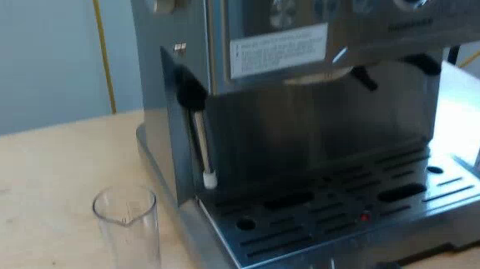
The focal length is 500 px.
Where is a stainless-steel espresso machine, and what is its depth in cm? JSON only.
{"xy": [290, 89], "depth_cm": 48.8}
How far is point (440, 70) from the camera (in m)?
0.462
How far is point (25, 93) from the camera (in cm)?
88.4
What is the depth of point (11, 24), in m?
0.821
